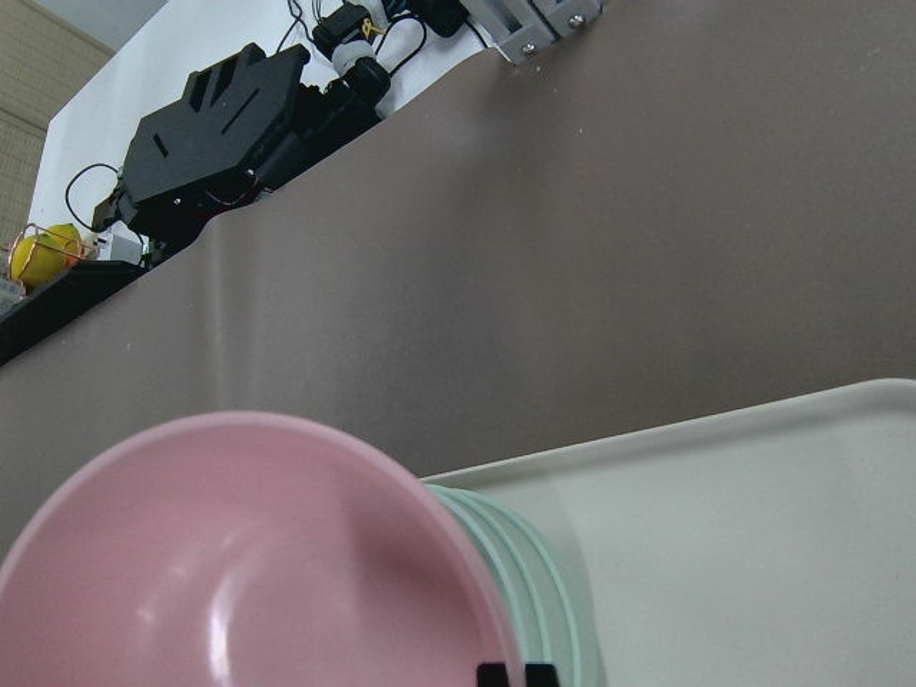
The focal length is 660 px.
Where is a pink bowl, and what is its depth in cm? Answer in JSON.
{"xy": [255, 550], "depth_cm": 20.8}
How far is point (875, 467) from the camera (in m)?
0.254
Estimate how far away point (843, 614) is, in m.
0.247
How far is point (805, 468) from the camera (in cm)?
26.8
